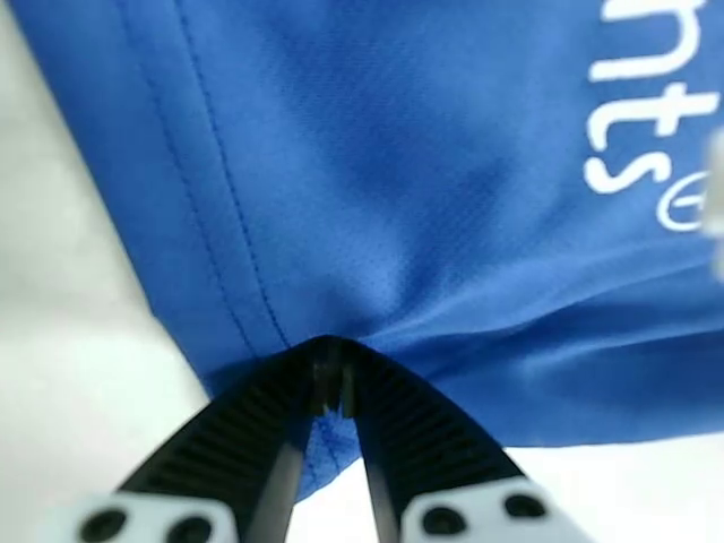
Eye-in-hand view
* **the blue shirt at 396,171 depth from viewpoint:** 11 centimetres.
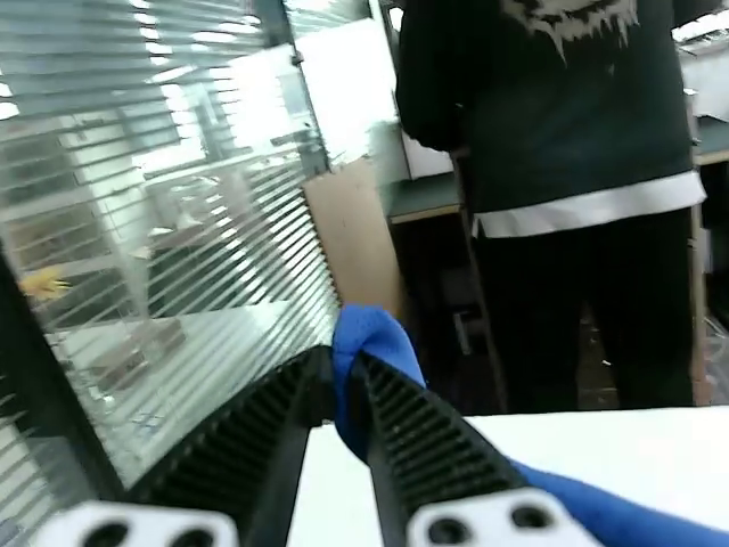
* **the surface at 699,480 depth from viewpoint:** 49 centimetres.
